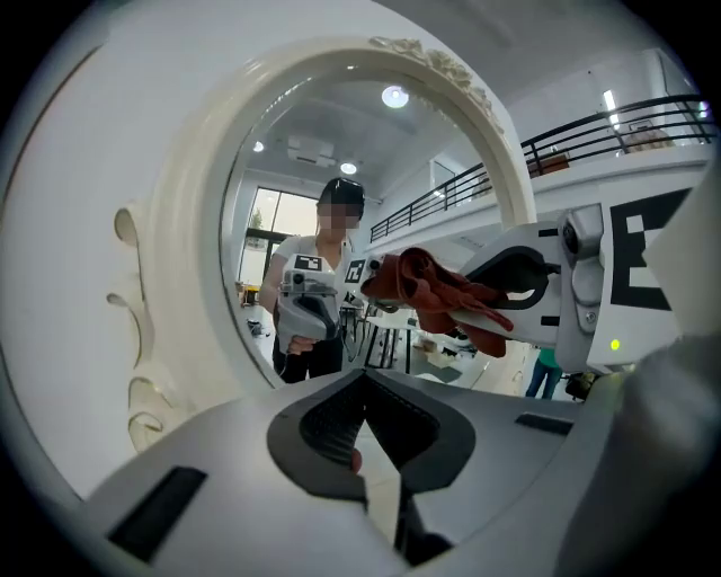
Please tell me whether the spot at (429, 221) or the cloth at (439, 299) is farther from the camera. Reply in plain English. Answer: The spot at (429, 221) is deeper.
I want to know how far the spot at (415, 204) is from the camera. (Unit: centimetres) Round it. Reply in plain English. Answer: I'd estimate 444 cm.
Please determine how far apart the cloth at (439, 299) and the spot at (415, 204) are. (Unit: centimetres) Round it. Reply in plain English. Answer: About 513 cm, straight-line.
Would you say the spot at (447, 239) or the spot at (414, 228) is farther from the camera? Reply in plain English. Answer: The spot at (414, 228) is deeper.
